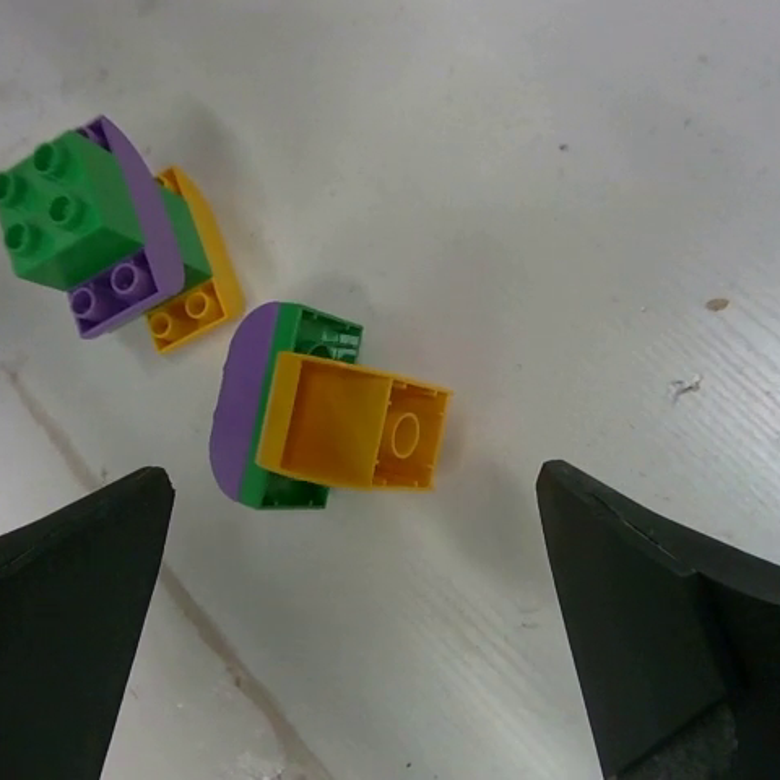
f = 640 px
Are the gripper and the legos at <348, 426> aligned to within 30mm? Return a boolean.
True

For this image, determine the depth of the legos at <348, 426>.
173mm.

